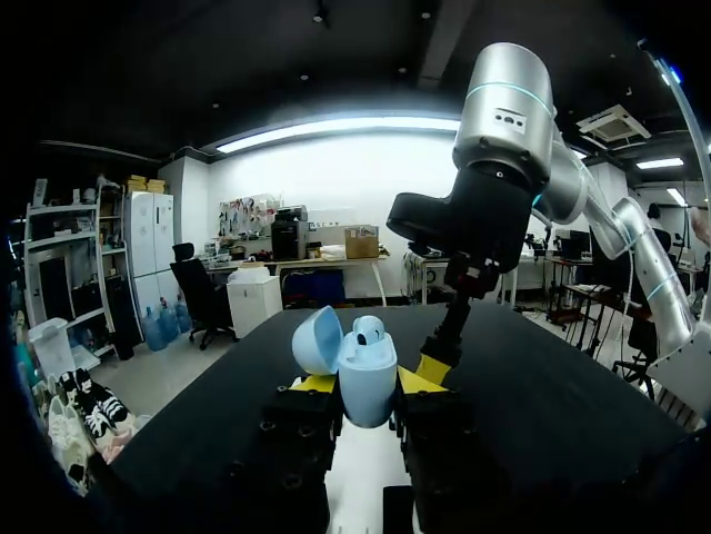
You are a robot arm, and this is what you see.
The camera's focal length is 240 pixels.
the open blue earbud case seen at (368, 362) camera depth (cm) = 9.1
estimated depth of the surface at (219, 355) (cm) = 183.2
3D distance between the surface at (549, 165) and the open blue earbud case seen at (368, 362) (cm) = 20.0
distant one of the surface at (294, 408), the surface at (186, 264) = surface at (186, 264)
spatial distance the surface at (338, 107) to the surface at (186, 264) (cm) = 254.3
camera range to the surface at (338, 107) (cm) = 239.3
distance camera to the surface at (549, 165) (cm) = 13.4
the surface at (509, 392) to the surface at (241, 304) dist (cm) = 230.9
